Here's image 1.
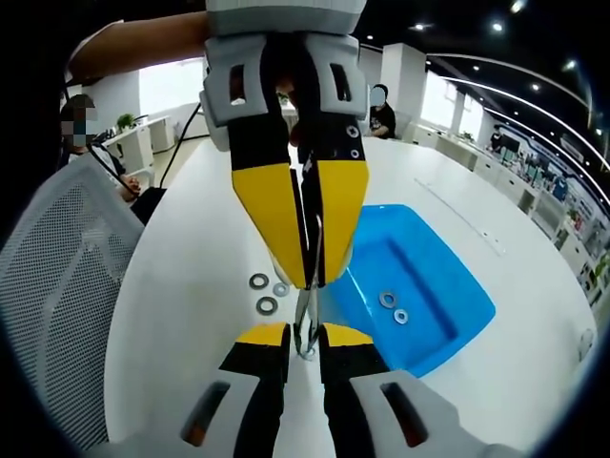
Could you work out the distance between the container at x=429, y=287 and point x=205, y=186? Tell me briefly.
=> Looks like 15.3 inches.
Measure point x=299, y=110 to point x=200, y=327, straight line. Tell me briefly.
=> About 6.8 inches, straight-line.
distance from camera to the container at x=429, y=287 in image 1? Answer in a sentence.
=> I'd estimate 7.3 inches.
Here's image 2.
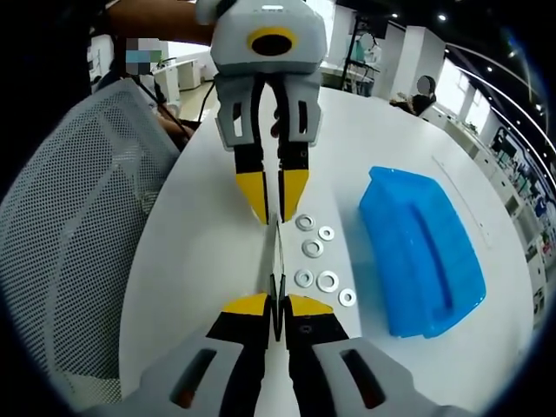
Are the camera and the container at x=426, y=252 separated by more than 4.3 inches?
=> Yes
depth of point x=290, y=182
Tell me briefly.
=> Somewhere near 5.6 inches.
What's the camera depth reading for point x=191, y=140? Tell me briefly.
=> 10.5 inches, roughly.
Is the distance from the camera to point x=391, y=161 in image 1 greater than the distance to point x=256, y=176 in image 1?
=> Yes
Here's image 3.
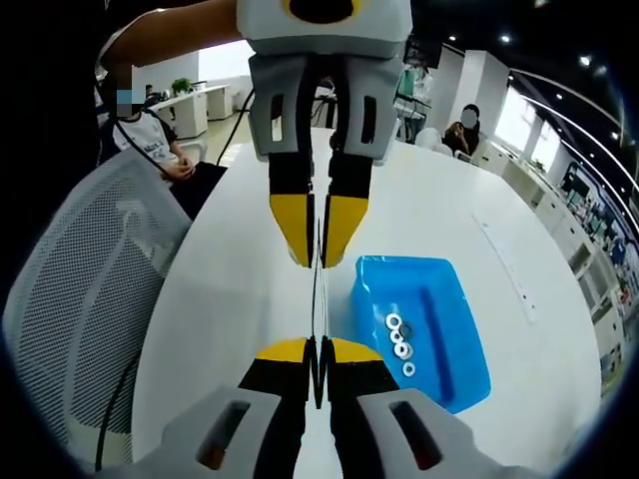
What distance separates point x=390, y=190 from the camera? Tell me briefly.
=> Estimated at 16.5 inches.
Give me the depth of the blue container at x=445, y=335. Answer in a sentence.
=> It's 7.9 inches away.
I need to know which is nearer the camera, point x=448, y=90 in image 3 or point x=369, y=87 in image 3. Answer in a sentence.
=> Point x=369, y=87 in image 3 is nearer.
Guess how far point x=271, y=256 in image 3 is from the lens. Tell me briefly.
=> Somewhere near 10.4 inches.
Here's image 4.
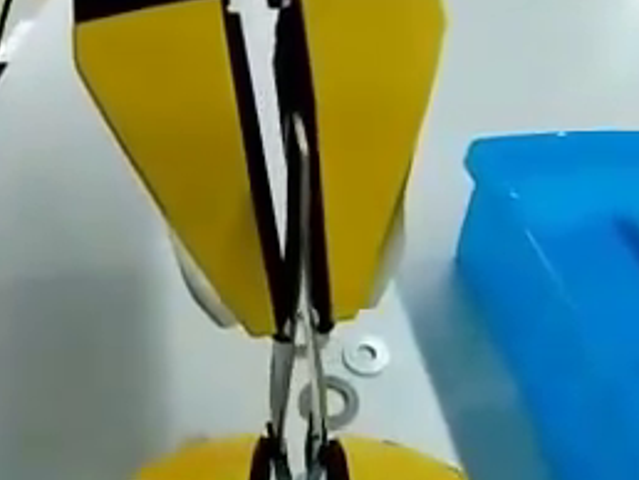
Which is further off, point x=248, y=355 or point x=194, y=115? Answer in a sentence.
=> It's point x=248, y=355.
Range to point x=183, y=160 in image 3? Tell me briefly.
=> Depth: 27.3 inches.
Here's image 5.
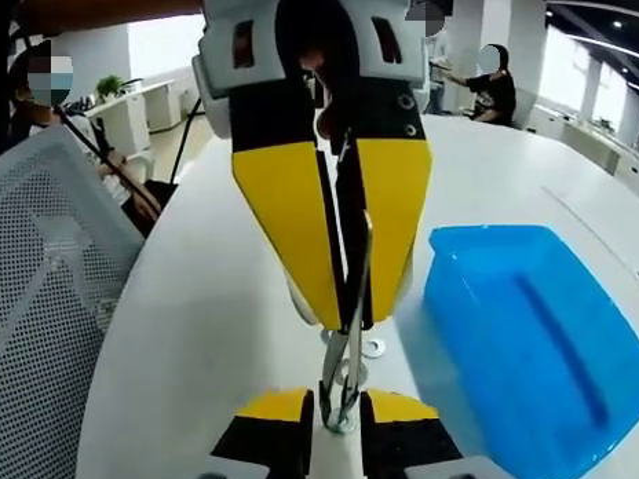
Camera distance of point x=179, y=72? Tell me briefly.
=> 141.5 inches.
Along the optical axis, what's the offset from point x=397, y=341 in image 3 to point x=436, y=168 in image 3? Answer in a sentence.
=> It's 15.1 inches farther away.
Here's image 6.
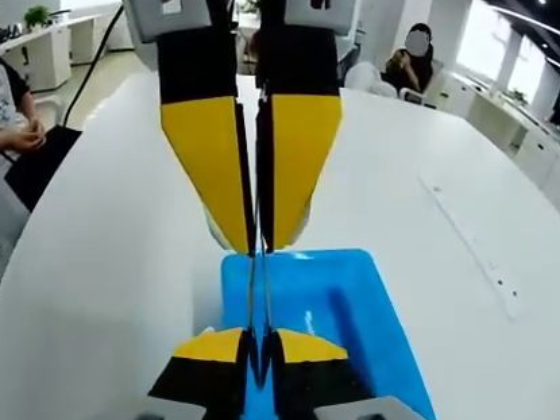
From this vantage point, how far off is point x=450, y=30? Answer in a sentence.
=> The depth is 124.2 inches.
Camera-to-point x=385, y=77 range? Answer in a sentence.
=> It's 81.1 inches away.
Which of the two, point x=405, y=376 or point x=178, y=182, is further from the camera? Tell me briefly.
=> Point x=178, y=182, I'd say.
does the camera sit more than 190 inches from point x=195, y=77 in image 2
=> No
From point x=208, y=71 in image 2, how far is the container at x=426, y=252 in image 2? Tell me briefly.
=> Looks like 194.7 inches.
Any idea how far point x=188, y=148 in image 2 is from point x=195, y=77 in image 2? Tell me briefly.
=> Estimated: 167.6 inches.
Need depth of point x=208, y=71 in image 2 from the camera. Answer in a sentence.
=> Its depth is about 126.2 inches.
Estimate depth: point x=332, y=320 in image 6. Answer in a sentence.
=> The camera is 9.2 inches from point x=332, y=320 in image 6.
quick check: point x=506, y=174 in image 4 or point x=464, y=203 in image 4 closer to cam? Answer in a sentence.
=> I'd say point x=506, y=174 in image 4.
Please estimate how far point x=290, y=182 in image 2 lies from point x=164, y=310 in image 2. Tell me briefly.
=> Best guess: 5.9 inches.
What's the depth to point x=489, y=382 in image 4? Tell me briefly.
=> About 6.8 inches.
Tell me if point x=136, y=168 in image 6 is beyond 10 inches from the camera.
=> Yes
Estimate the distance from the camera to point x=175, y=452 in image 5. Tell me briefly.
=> About 4.3 inches.
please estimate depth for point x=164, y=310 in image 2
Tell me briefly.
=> 4.4 inches, roughly.
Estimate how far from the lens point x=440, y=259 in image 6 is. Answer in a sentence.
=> I'd estimate 12.6 inches.
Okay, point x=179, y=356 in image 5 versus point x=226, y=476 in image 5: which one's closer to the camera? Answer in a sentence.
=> The nearer one is point x=226, y=476 in image 5.
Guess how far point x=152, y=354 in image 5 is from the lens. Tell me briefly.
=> Roughly 6.2 inches from the viewpoint.
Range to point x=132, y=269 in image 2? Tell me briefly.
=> Estimated at 5.0 inches.
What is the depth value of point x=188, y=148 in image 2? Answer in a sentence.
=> I'd say 9.9 inches.
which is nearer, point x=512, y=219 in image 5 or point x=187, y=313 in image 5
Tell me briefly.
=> Should be point x=187, y=313 in image 5.
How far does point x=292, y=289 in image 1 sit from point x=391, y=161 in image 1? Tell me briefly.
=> Estimated: 20.5 inches.
